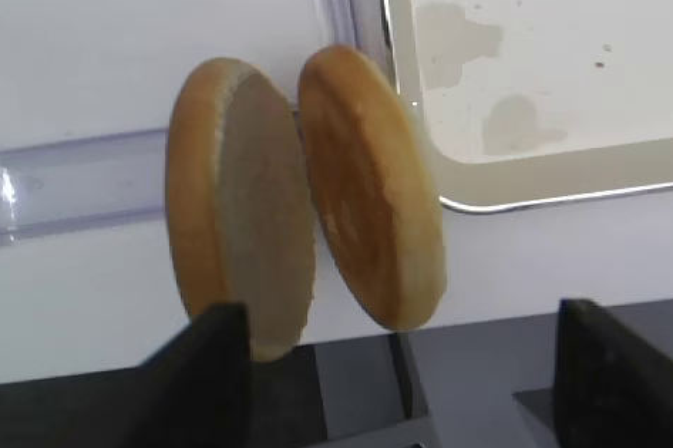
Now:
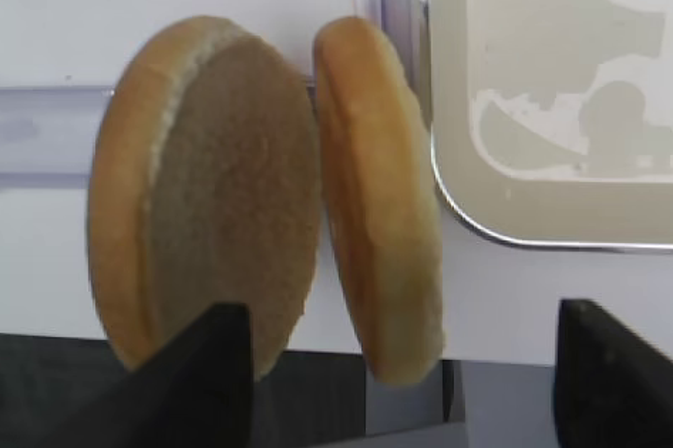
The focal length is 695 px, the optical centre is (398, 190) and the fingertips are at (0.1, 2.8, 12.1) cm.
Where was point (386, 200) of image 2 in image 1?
[397, 170]
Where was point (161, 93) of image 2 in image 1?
[211, 116]
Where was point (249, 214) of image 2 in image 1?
[270, 213]
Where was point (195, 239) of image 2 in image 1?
[240, 231]
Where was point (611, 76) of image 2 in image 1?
[527, 73]
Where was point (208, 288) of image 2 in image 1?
[254, 269]
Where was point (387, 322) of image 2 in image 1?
[406, 266]
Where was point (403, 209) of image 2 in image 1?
[411, 176]
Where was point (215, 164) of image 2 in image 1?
[246, 172]
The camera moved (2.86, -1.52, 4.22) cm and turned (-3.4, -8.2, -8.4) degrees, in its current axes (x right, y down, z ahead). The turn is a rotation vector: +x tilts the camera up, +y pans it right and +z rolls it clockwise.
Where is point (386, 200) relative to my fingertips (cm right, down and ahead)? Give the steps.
Match in image 1: (397, 170)
Lens distortion: small
With the camera's turn undone = (397, 170) rotated by (3.4, 8.2, 8.4) degrees = (503, 136)
Parallax in x = 503 - 386 = 117 px
Pixels from centre = 503 - 398 = 105 px
Depth = (focal length · move right - pixels from centre · move ahead) / parallax = (695 · 2.86 - 105 · 4.22) / 117 = (1987.7 - 443.1) / 117 = 1544.6 / 117 = 13.2 cm
Right of the camera = (x - centre x) · depth / focal length = (386 - 398) · 13.2 / 695 = -0.2 cm
Down from the camera = (y - centre y) · depth / focal length = (200 - 190) · 13.2 / 695 = 0.2 cm
Offset = (right, down, depth) - fingertips = (-0.2, 0.2, 13.2) - (0.1, 2.8, 12.1) = (-0.3, -2.6, 1.1) cm
Between the fingers? no
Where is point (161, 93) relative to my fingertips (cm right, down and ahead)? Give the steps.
Match in image 1: (211, 116)
Lens distortion: small
With the camera's turn undone = (211, 116) rotated by (3.4, 8.2, 8.4) degrees = (328, 58)
Parallax in x = 328 - 161 = 167 px
Pixels from centre = 328 - 398 = -70 px
Depth = (focal length · move right - pixels from centre · move ahead) / parallax = (695 · 2.86 - (-70) · 4.22) / 167 = (1987.7 - (-295.4)) / 167 = 2283.1 / 167 = 13.7 cm
Right of the camera = (x - centre x) · depth / focal length = (161 - 398) · 13.7 / 695 = -4.7 cm
Down from the camera = (y - centre y) · depth / focal length = (93 - 190) · 13.7 / 695 = -1.9 cm
Offset = (right, down, depth) - fingertips = (-4.7, -1.9, 13.7) - (0.1, 2.8, 12.1) = (-4.8, -4.7, 1.6) cm
Between the fingers? no
